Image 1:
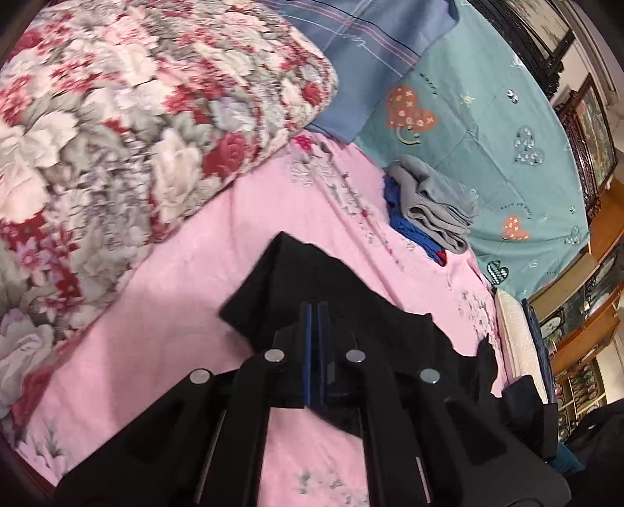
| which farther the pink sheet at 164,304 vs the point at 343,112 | point at 343,112 |
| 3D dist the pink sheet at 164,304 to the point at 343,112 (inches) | 22.8 |
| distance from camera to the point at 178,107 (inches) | 5.6 |
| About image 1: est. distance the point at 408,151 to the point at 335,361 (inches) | 27.2 |
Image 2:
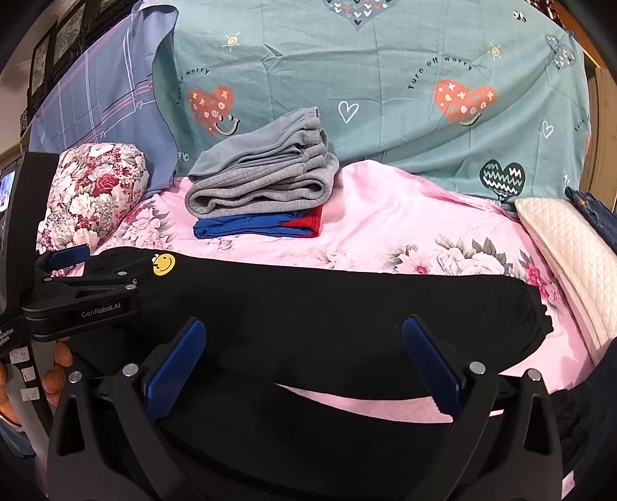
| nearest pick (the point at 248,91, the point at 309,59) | point at 309,59 |
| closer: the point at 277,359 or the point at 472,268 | point at 277,359 |
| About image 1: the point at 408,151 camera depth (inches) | 24.7 |
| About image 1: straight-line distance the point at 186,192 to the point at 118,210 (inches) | 2.8 |
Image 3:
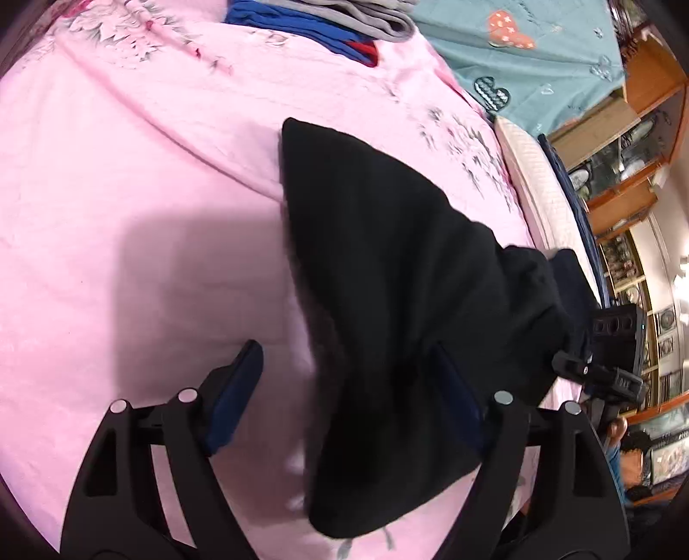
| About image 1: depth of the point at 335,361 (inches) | 3.2 |
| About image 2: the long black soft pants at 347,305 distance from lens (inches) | 10.7 |
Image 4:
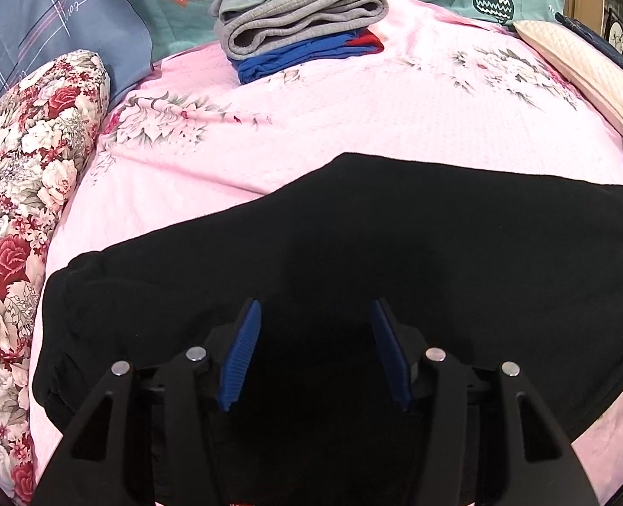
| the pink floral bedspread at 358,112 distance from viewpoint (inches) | 9.7 |
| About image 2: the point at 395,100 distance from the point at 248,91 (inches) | 12.6 |
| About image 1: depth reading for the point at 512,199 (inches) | 24.0 |
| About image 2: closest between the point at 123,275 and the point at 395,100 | point at 123,275 |
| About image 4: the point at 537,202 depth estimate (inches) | 5.8 |
